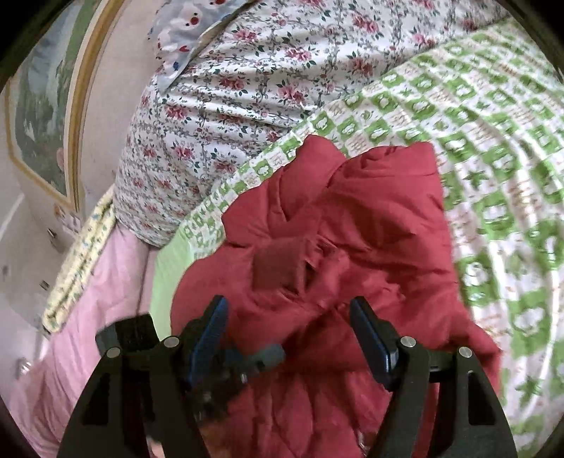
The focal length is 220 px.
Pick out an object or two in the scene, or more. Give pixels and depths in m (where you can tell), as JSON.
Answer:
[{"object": "green-and-white checked sheet", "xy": [501, 148]}, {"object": "floral quilt", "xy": [226, 99], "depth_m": 0.346}, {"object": "jacket", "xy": [353, 233], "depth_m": 0.171}]

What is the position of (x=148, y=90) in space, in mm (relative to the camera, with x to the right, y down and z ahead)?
(-315, -346, 330)

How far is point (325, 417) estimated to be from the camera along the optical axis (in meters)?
0.131

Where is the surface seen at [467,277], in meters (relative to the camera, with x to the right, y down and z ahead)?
(0.143, 0.028, 0.125)

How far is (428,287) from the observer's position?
0.121 m

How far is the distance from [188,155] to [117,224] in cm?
54.2

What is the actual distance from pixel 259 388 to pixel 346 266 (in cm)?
16.7

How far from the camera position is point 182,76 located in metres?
0.309

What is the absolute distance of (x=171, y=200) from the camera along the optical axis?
0.576 meters

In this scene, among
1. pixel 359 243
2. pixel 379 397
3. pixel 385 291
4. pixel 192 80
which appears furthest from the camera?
pixel 192 80

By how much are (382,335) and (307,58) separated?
0.403 meters

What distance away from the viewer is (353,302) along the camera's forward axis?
10.3cm

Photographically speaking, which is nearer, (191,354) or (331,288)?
(191,354)

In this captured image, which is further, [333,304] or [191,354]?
[333,304]

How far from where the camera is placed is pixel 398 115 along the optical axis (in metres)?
0.239

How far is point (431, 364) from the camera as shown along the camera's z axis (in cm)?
6.0

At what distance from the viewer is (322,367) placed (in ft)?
0.480

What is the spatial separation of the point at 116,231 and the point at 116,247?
7.2 centimetres
